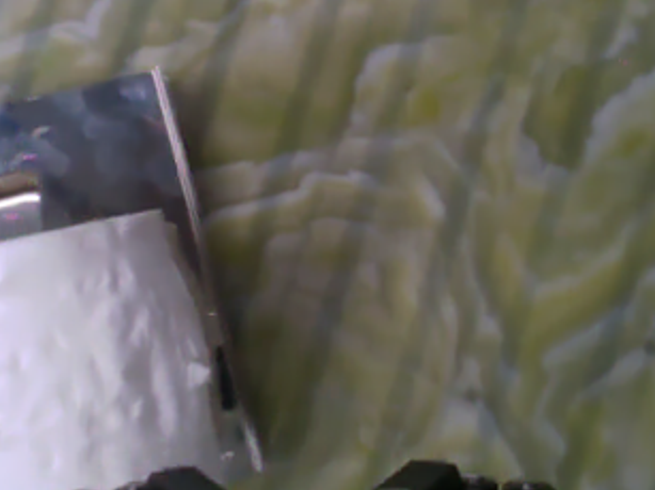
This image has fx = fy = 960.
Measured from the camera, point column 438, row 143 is 42.4 cm away.
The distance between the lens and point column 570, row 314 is 42.5 cm.
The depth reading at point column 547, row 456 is 42.3 cm.
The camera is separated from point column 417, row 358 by 42.3 cm.
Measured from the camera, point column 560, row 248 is 42.5 cm away.
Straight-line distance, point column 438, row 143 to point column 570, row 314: 9.5 cm.
